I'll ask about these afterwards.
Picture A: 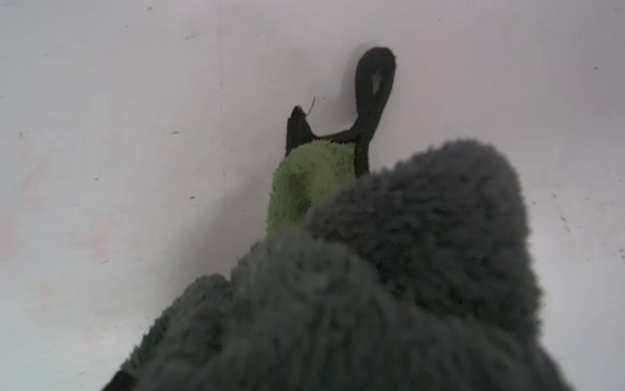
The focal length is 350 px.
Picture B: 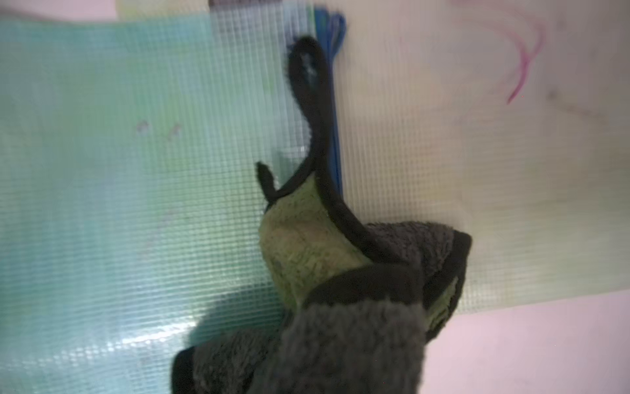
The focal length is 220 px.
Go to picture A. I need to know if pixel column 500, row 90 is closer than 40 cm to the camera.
Yes.
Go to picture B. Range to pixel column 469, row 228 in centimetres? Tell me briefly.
Estimated at 12.3 cm.
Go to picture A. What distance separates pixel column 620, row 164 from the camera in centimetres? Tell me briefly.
Depth: 19.6 cm.
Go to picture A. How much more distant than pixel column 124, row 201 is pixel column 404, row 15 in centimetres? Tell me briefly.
Roughly 2.7 cm farther from the camera.
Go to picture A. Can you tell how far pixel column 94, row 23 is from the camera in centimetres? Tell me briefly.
Maybe 13.4 cm.
